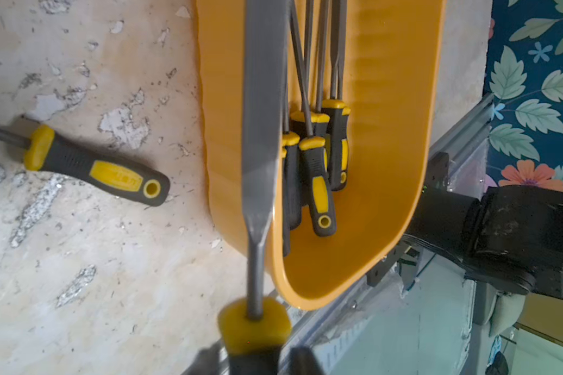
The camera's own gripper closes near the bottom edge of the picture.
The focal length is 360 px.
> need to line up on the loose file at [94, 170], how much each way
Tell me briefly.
67 mm left and 17 mm up, roughly.
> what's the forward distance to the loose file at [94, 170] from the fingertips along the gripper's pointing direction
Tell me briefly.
69 mm more.
